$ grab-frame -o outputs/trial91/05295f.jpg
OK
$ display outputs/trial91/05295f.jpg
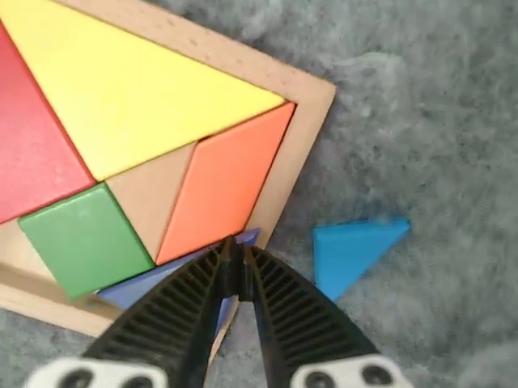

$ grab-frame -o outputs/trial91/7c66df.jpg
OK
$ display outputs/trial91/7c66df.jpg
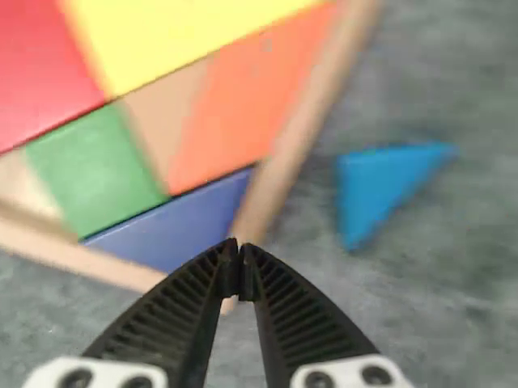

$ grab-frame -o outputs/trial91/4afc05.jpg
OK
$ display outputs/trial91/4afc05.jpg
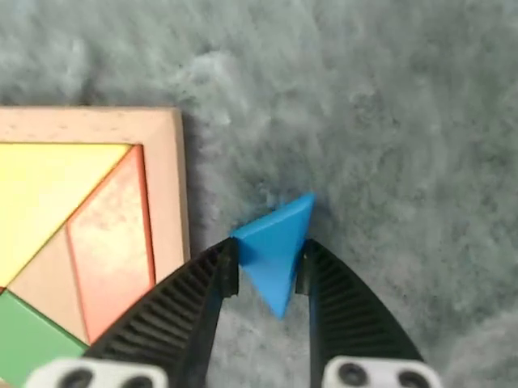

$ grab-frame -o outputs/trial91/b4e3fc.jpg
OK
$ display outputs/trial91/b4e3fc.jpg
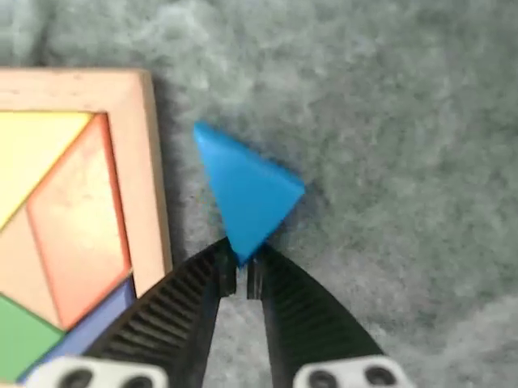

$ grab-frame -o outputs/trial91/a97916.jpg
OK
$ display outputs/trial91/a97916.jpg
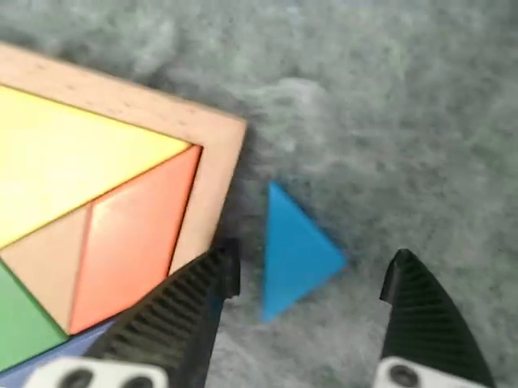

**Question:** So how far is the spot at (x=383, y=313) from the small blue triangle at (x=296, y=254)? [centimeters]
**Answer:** 4.1 cm or so.

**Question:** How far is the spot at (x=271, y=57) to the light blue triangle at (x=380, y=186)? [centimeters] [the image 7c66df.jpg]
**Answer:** roughly 5.6 cm

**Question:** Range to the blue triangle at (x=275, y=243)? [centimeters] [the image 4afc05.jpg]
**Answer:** Depth: 11.6 cm.

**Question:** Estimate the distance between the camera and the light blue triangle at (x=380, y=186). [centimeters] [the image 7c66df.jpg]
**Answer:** Approximately 12.6 cm.

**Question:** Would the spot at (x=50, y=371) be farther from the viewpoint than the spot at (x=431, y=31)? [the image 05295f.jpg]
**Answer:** No

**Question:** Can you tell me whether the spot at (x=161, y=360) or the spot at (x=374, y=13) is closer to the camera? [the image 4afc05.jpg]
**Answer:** Looks like the spot at (x=161, y=360).

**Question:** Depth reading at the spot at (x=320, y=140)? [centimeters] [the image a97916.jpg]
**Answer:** The spot at (x=320, y=140) sits about 11.2 cm away.

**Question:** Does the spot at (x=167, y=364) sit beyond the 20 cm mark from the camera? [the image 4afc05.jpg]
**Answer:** No

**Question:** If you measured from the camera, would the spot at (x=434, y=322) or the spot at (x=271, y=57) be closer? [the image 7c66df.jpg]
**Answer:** That would be the spot at (x=271, y=57).

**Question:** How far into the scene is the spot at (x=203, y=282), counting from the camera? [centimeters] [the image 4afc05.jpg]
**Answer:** That's 10.4 cm.

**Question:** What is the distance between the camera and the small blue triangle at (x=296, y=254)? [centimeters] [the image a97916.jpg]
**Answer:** It's about 11.9 cm away.

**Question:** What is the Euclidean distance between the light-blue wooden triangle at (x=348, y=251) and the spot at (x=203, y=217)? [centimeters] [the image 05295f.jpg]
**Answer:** Just about 5.5 cm.

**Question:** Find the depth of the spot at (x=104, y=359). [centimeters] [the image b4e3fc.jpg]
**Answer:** About 7.7 cm.

